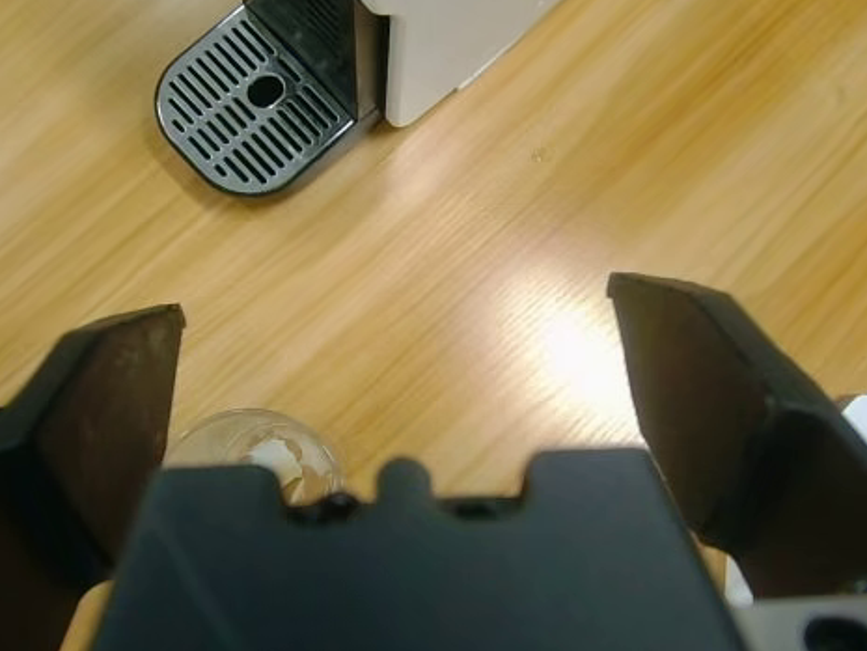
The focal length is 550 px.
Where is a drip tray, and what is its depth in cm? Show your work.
Position in the image: (250, 116)
Endpoints: (186, 53), (303, 170)
Size in pixels = √((303 - 186)² + (170 - 53)²) = 165 px
Physical size ≈ 8.3 cm
Depth = focal length · physical size / size in pixels = 550 · 8.3 / 165 = 27.7 cm
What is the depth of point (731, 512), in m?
0.083
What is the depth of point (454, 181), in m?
0.301
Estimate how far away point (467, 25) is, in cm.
24.7
